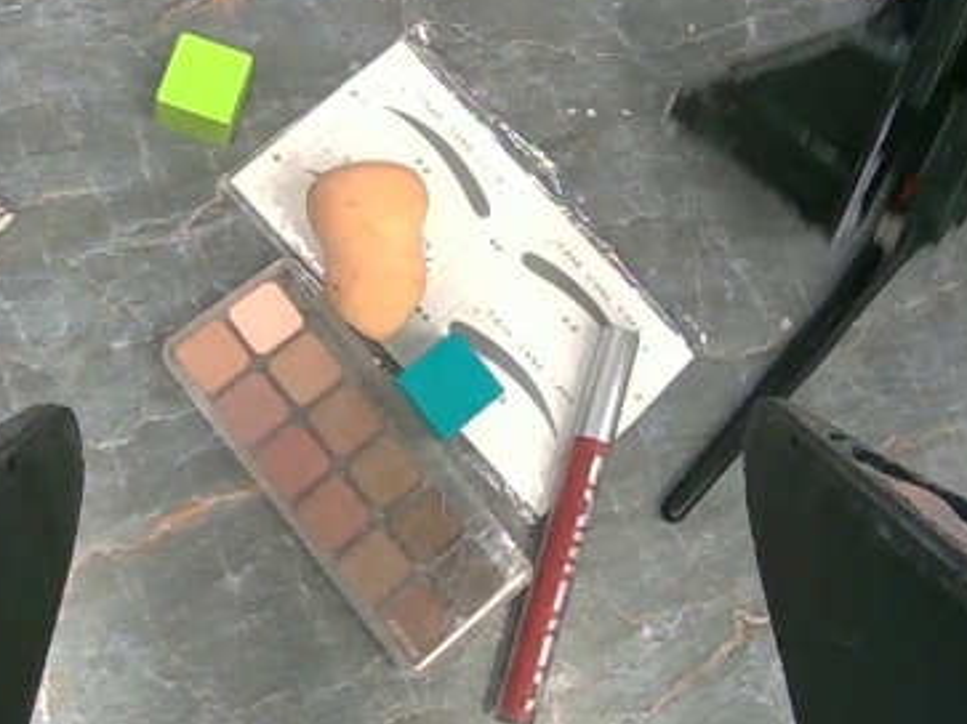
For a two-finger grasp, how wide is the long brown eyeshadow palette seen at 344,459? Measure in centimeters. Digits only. 5.3
